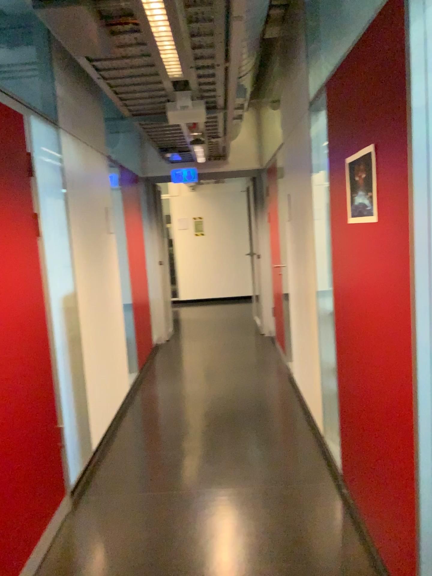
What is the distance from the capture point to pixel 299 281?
335 cm

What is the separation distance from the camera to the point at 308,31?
3.01 metres

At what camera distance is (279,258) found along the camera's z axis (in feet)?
14.8

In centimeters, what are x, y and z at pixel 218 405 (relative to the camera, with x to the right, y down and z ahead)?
(3, 102, 400)

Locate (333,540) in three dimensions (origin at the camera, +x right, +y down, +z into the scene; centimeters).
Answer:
(55, 120, 223)

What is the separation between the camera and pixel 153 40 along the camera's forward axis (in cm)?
197

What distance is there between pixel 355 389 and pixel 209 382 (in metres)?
2.63

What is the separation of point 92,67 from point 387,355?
6.66 feet

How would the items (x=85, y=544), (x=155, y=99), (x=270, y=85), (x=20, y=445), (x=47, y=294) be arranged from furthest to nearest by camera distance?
(x=270, y=85)
(x=155, y=99)
(x=47, y=294)
(x=85, y=544)
(x=20, y=445)

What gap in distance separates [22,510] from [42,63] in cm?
249

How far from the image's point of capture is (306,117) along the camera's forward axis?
2984 mm

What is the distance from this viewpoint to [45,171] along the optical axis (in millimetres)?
2693

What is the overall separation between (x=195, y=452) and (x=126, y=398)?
4.39 feet

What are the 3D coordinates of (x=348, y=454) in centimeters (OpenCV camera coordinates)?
(63, 82, 228)

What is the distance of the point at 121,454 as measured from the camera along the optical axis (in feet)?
10.6

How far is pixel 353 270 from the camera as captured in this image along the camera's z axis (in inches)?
79.6

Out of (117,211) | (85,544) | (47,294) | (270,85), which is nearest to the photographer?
(85,544)

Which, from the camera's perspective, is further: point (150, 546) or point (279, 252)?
point (279, 252)

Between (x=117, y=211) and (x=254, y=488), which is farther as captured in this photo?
(x=117, y=211)

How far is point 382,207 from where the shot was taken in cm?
160

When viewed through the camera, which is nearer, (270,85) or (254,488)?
(254,488)

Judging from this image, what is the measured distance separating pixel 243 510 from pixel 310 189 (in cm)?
186

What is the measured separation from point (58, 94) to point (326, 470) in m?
2.86
